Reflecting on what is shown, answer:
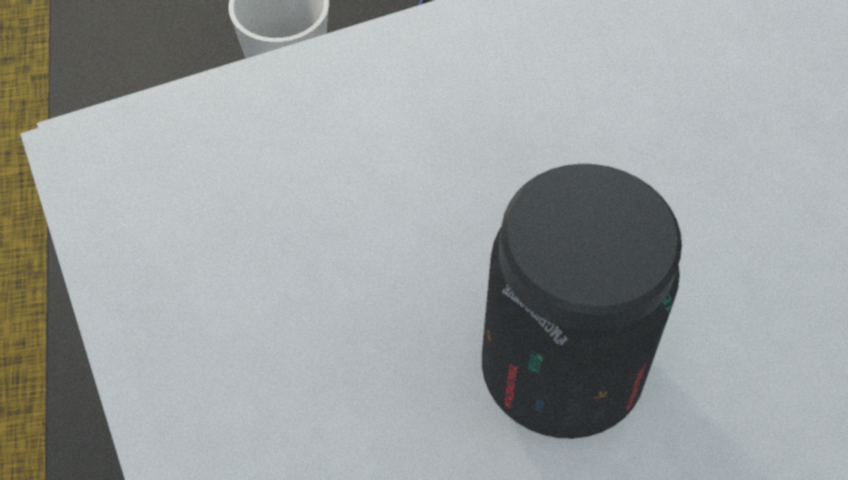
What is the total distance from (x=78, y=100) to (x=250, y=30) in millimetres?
145

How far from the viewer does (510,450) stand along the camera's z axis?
0.45 meters

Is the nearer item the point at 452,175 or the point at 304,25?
the point at 452,175

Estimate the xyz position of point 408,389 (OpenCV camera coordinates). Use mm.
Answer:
(-6, 58, 461)

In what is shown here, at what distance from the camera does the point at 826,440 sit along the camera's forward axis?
450 millimetres

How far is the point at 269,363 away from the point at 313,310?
0.095 ft

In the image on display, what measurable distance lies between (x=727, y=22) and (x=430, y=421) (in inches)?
9.89

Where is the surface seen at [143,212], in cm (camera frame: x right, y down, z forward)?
(-12.0, -1.2, 50.6)

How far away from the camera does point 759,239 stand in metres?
0.50

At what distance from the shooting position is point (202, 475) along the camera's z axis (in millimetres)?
442

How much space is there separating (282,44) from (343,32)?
25.0cm

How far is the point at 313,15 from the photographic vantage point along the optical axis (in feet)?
2.80

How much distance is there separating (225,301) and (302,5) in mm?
420

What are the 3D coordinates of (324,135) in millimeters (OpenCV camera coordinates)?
(-44, -47, 529)

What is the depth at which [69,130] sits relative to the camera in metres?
0.53

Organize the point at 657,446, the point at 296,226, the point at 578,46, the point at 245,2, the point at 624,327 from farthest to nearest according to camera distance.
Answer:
the point at 245,2
the point at 578,46
the point at 296,226
the point at 657,446
the point at 624,327

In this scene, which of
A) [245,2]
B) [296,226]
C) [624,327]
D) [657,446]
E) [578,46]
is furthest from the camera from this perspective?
[245,2]

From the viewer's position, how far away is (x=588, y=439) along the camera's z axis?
1.476 feet

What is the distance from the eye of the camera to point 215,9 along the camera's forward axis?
0.94m

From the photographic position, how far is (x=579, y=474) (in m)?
0.44

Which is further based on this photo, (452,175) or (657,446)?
(452,175)

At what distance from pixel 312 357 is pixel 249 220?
0.07 meters
